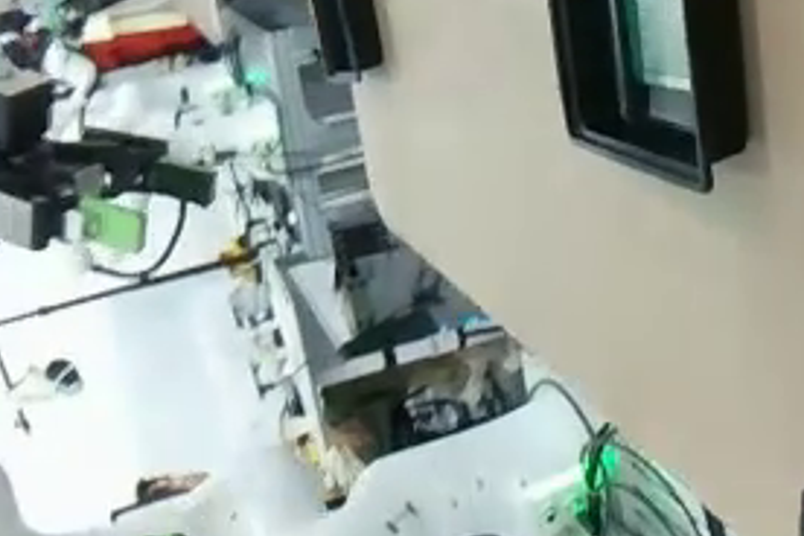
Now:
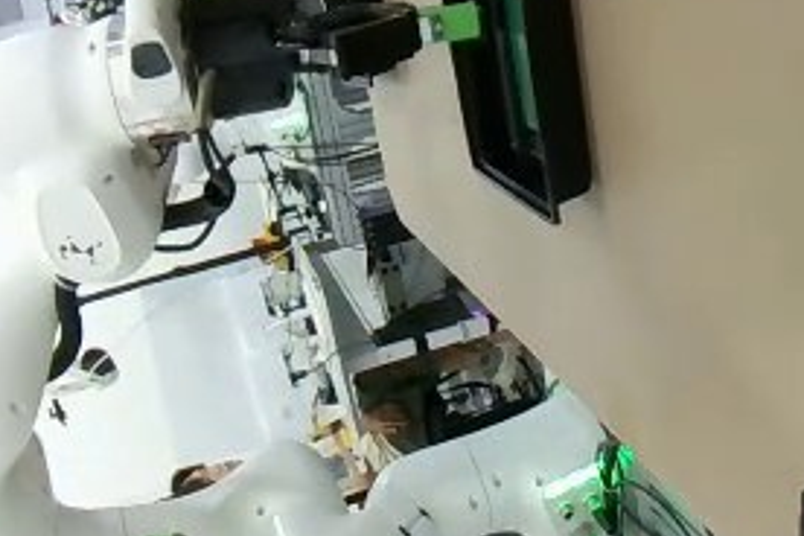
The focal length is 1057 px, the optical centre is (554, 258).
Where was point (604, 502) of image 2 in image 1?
[587, 505]
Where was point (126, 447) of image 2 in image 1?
[88, 460]
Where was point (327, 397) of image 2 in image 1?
[294, 410]
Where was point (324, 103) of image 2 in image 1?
[296, 112]
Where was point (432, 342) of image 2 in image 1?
[401, 356]
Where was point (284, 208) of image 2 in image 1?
[251, 220]
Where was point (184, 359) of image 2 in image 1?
[152, 371]
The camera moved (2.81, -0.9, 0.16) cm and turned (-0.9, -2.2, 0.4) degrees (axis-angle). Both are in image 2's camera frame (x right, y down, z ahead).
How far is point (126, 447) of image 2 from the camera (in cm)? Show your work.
Match in image 1: (88, 460)
Lens distortion: too large to triangulate
Depth by eye: about 274.7 cm
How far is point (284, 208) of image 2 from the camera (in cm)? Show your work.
Match in image 1: (251, 220)
Lens distortion: too large to triangulate
Depth by eye: about 294.9 cm
